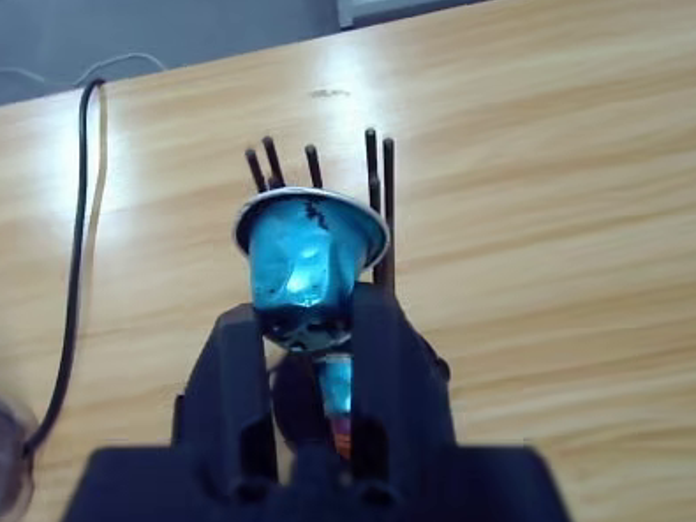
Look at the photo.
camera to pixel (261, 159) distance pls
45.0 cm

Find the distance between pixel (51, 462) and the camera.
31.8 cm

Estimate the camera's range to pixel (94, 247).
41.2 cm

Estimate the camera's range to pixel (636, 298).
35.8 cm

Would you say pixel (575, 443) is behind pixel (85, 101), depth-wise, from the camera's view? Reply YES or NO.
NO

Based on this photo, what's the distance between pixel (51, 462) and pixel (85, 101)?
33.0 cm

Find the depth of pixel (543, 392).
32.7 cm

